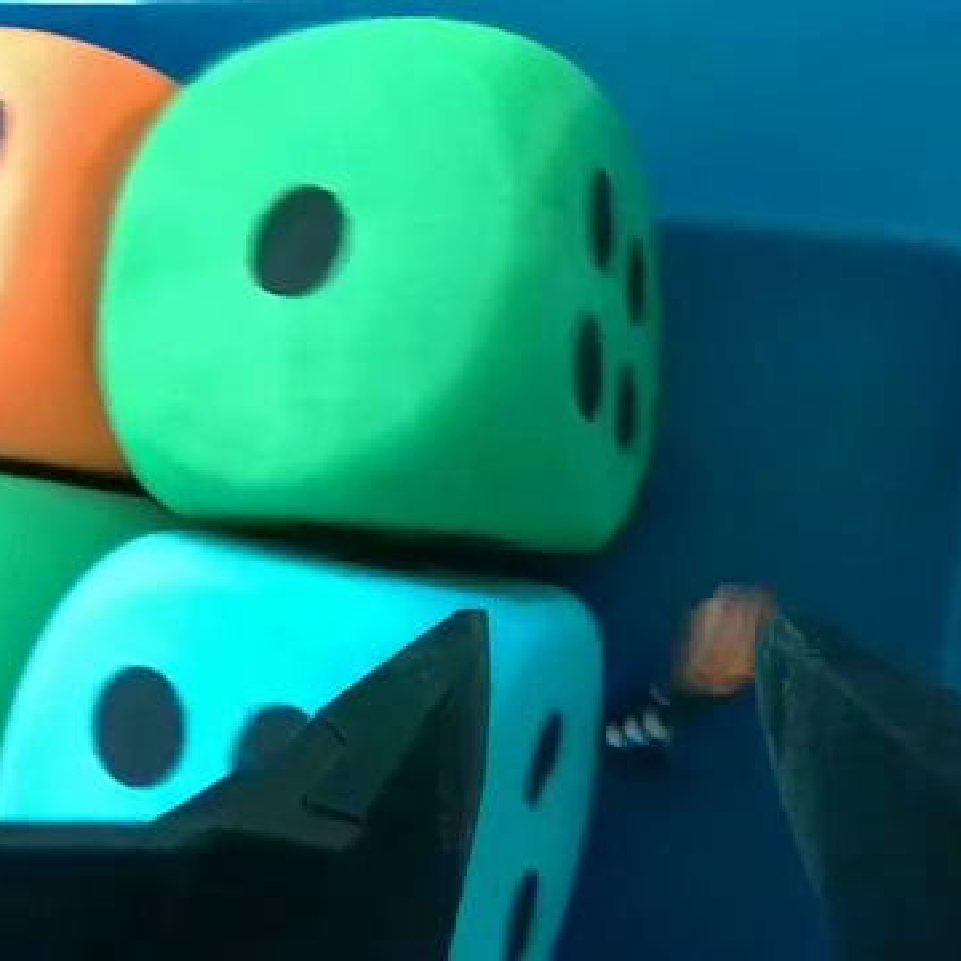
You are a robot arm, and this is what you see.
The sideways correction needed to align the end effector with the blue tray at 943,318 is 7.0 centimeters right.
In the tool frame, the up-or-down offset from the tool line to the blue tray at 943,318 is 2.8 centimeters up.
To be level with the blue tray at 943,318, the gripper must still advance 8.0 centimeters.
